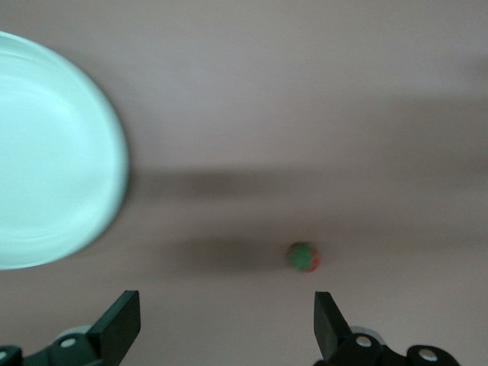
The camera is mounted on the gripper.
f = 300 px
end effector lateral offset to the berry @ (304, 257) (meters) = right 0.071
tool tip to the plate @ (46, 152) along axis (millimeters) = 105
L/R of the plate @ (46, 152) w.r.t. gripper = left
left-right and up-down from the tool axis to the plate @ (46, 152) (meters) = left 0.169 and up 0.084
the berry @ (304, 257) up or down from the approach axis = down
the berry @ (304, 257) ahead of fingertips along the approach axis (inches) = 5.6
